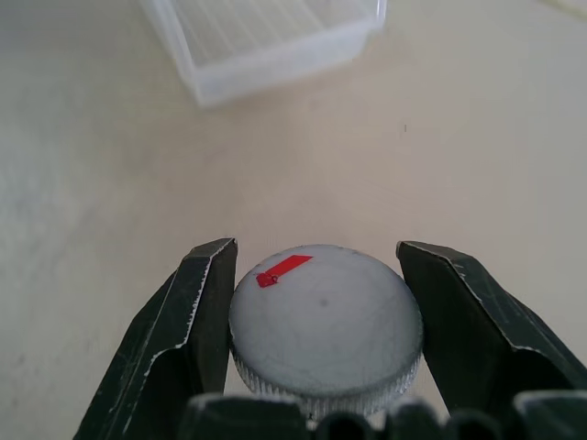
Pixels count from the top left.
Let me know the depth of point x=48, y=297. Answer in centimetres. 12.6 cm.
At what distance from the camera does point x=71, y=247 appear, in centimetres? 13.6 cm.
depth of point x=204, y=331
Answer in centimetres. 6.5 cm.
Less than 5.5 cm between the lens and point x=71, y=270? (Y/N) N.
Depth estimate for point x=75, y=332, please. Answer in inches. 4.8 in.
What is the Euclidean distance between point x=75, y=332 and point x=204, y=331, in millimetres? 82 mm.
